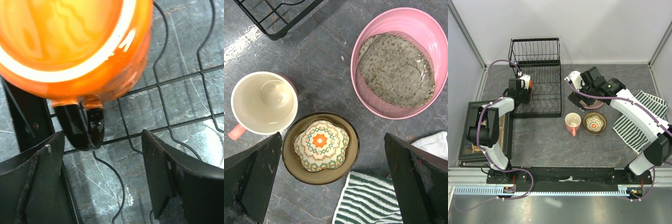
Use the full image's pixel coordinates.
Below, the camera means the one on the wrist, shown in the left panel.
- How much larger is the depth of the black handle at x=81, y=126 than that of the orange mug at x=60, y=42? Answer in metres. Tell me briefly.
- By about 0.021 meters.
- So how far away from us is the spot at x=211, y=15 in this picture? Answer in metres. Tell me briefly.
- That's 0.167 meters.
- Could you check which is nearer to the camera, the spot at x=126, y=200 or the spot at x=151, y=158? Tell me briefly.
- the spot at x=151, y=158
